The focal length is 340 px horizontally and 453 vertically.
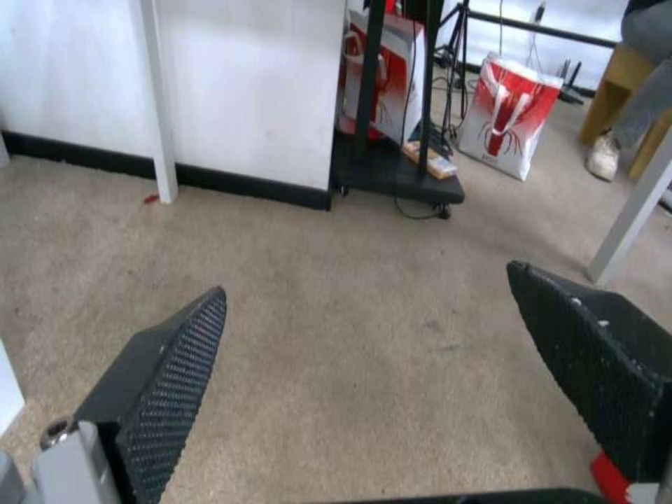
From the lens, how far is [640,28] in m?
1.542

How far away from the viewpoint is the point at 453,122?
1.802 metres

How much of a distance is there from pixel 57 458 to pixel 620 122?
6.869 ft

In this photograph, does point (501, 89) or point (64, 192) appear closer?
point (64, 192)

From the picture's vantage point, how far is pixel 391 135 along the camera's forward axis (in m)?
1.148

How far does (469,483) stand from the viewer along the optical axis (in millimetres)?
532

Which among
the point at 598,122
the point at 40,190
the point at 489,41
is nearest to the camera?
the point at 40,190

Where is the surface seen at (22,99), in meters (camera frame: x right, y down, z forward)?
(-0.836, -0.322, 0.879)

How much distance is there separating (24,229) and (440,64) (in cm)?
267.7

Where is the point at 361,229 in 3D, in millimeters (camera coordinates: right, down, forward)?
(67, -65, 963)

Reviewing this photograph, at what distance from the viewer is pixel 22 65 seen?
2.766 feet

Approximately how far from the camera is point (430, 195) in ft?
3.416

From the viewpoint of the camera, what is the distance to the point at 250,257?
0.812 metres

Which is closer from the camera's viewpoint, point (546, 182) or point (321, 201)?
point (321, 201)

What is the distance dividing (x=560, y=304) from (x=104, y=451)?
113mm

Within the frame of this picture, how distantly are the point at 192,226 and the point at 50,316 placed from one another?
1.055ft

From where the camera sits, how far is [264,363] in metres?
0.620

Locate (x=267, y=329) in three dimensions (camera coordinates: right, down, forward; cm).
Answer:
(-14.1, 10.4, 67.4)

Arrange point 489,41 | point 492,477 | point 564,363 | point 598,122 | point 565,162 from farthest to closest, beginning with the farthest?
point 489,41 > point 598,122 > point 565,162 > point 492,477 > point 564,363

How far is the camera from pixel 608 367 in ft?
0.244

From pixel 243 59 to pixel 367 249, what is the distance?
474 mm

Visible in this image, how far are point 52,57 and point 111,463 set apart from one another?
3.597 feet

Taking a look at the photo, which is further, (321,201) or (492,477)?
(321,201)
